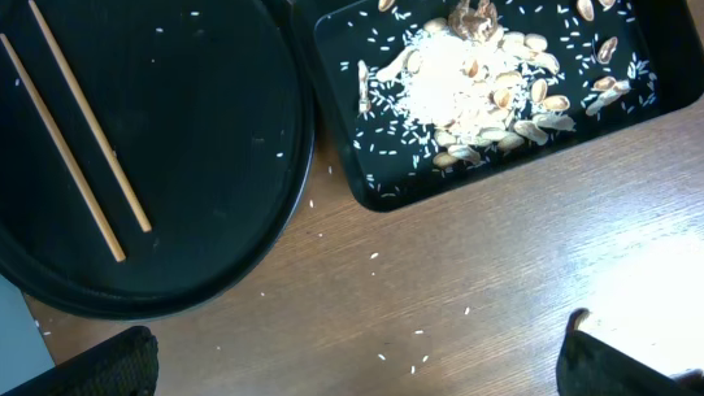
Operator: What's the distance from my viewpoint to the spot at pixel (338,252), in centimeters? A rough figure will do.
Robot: Depth: 37 centimeters.
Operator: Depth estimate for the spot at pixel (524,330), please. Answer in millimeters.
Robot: Maybe 355 millimeters.
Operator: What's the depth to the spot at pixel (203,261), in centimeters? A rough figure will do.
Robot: The camera is 38 centimeters from the spot at pixel (203,261).
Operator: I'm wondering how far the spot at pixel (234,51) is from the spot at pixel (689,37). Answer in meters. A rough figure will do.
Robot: Approximately 0.35 meters.
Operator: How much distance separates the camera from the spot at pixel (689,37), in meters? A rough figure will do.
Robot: 0.30 meters, roughly.
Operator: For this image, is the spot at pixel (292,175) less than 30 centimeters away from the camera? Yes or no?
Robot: No
